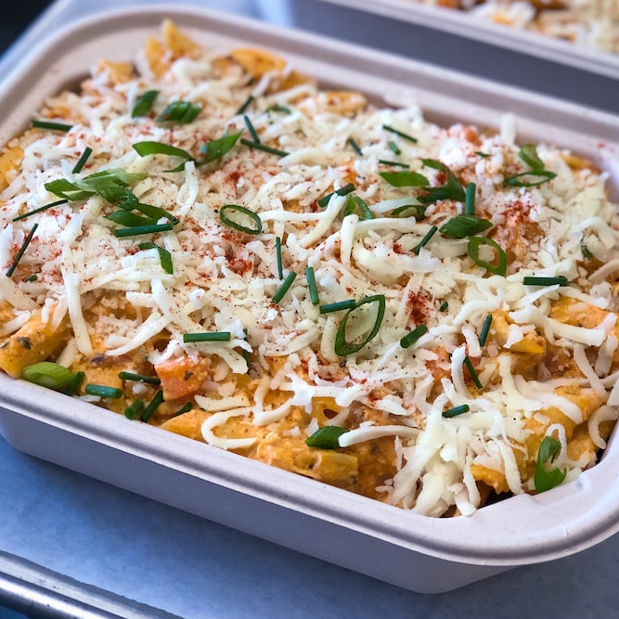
> Along its longest axis, how long is the chopped green onion at (364, 339), in cm?
2
> Estimate how far from the lens the chopped green onion at (364, 339) is. (Unit: cm)
45
